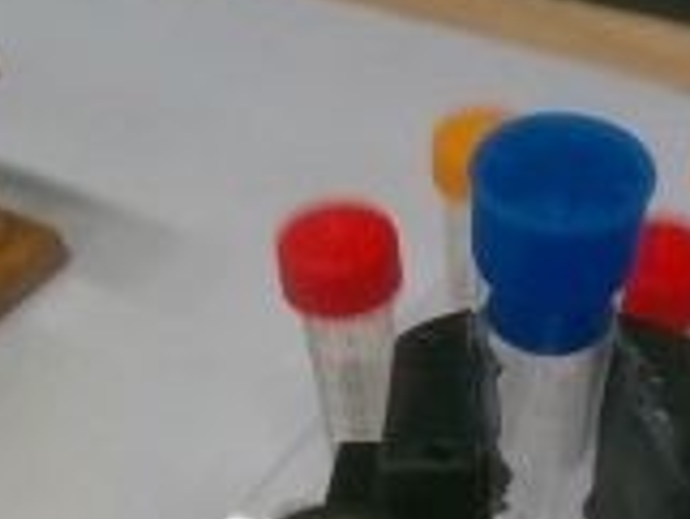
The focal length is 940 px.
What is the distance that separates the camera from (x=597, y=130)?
0.229 feet

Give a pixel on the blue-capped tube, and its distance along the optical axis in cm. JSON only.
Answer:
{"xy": [559, 293], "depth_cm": 6.8}

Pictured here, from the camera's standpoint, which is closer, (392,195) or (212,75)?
(392,195)

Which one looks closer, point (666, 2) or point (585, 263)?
point (585, 263)

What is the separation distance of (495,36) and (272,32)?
12.1 centimetres

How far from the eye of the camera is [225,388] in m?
0.308

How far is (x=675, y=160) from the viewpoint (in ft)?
1.252

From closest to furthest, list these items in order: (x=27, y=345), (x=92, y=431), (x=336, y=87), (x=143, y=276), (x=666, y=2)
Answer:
(x=92, y=431), (x=27, y=345), (x=143, y=276), (x=336, y=87), (x=666, y=2)

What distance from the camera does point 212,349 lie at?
0.322 metres

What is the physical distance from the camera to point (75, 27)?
51.4 centimetres

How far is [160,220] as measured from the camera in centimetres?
38.1

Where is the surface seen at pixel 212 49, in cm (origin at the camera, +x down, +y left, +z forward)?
(-10.4, 6.4, 48.7)

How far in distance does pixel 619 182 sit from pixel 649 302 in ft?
0.279

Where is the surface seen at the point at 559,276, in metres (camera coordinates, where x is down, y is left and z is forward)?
(0.001, -0.016, 0.067)

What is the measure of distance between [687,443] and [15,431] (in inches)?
10.55

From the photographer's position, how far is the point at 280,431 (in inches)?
11.49

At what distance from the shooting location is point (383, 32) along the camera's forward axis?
1.598 ft

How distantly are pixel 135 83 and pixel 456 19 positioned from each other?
184 mm
